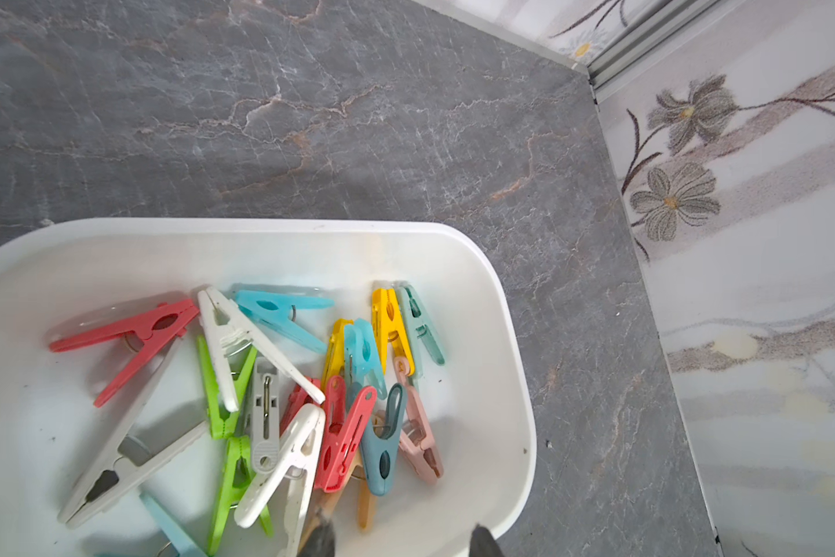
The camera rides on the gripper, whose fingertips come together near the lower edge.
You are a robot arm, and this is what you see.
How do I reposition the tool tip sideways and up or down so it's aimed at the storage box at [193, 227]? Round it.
3 inches to the left / 2 inches up.
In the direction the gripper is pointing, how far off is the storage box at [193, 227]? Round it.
3 inches.
